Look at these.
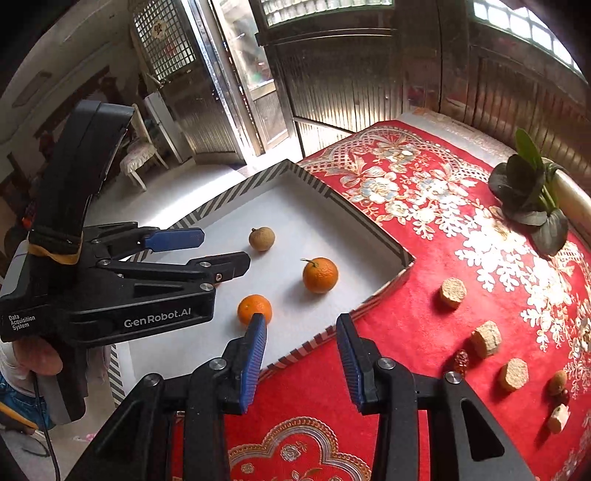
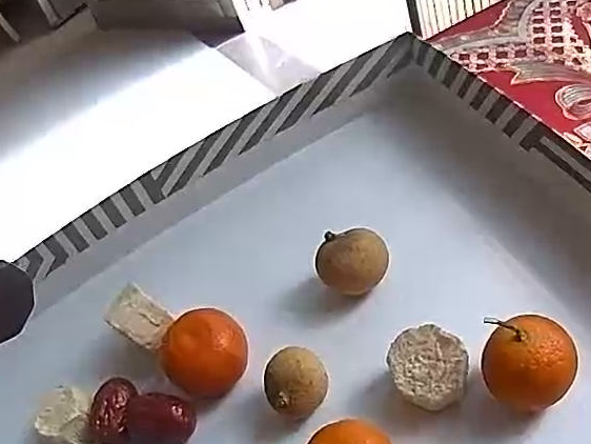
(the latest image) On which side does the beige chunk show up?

right

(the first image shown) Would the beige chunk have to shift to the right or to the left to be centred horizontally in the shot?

left

